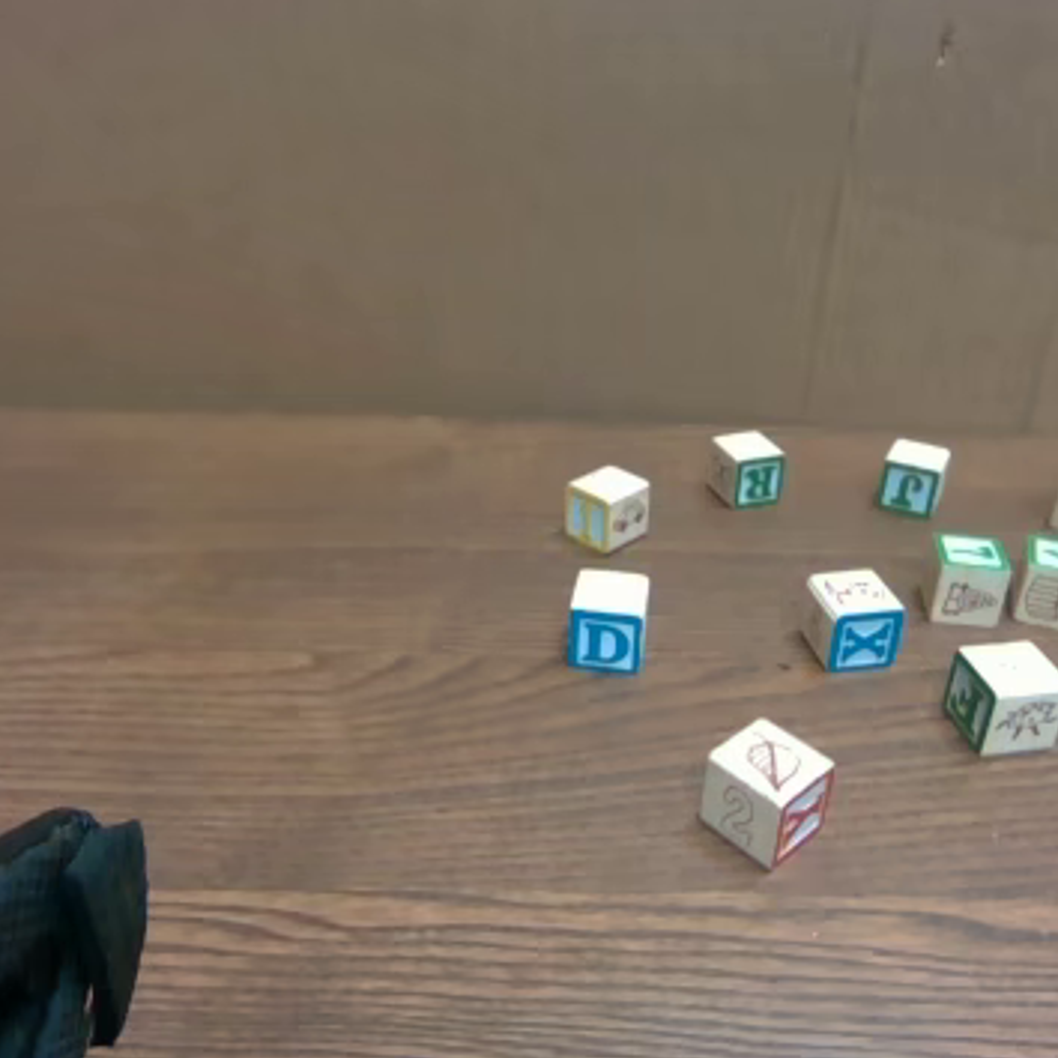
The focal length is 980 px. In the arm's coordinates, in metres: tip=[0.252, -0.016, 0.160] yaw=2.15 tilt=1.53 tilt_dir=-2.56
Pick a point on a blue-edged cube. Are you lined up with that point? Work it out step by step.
Blue-edged cube: pixel (608, 593)
Where the gripper would land, going straight down: below the picture
Gap right in the picture ≈ 0.015 m
Gap up in the picture ≈ 0.270 m
Picture right, in the arm's axes = (cos(yaw), sin(yaw)) = (cos(2.15), sin(2.15)) = (-0.547, 0.837)
Picture up, in the arm's axes = (-sin(yaw), cos(yaw)) = (-0.837, -0.547)
Move = gap right × picture right + gap up × picture up = 0.015 × (-0.547, 0.837) + 0.270 × (-0.837, -0.547) = (-0.234, -0.135) m
Goal = tip + move = (0.252, -0.016) + (-0.234, -0.135) = (0.018, -0.151) m
Distance to move = √((-0.234)² + (-0.135)²) = 0.270 m
Lined up (within 0.02 m)? 0.270 ≥ 0.02, so no
